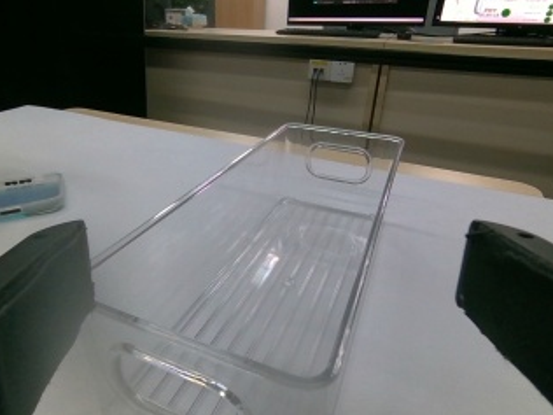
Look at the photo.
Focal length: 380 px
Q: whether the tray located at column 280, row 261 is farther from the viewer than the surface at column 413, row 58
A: no
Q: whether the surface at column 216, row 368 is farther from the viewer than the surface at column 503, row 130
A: no
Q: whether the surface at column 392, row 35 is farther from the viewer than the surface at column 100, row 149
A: yes
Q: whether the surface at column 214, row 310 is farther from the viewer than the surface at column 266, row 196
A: no
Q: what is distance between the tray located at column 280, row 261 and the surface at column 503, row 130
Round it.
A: 141 cm
